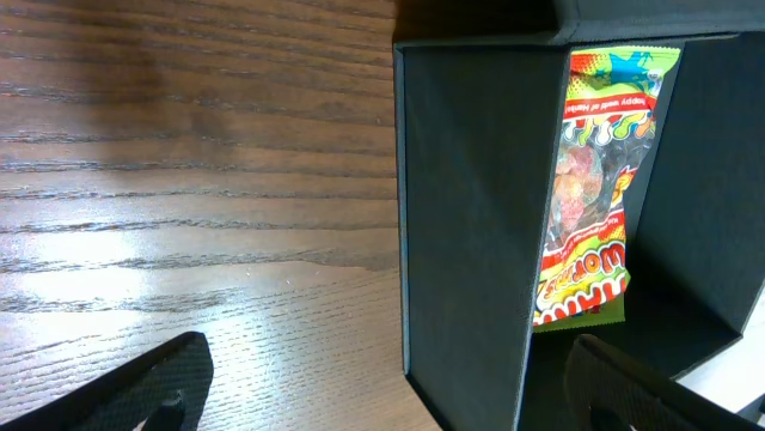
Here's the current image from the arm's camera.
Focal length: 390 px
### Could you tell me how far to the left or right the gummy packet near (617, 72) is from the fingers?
11.4 centimetres right

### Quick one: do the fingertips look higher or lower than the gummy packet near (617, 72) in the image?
Lower

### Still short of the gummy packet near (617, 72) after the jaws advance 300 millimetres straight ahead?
No

